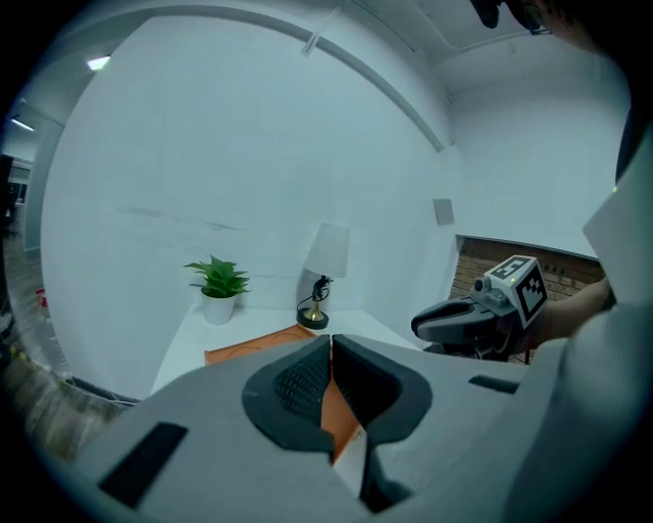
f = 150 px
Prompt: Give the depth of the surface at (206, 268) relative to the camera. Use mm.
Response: 381 mm

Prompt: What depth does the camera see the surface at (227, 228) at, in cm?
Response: 48.1 cm

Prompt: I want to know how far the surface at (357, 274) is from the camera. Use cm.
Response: 80.2 cm

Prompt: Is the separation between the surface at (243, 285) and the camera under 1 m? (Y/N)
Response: Y

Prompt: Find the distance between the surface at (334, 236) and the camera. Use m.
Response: 0.526 m

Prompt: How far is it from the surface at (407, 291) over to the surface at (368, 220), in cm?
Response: 66.8 cm

